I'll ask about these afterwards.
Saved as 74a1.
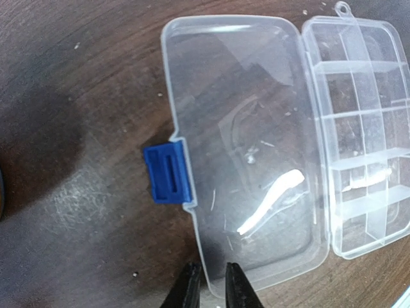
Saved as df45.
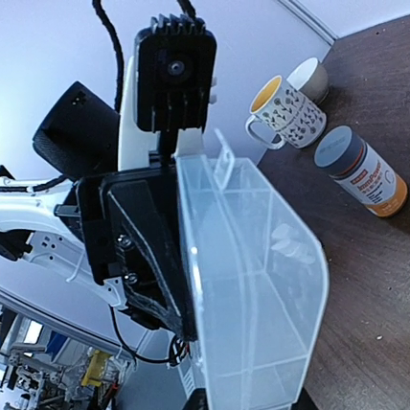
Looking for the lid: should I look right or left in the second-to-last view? right
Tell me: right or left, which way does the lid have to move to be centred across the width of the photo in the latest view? left
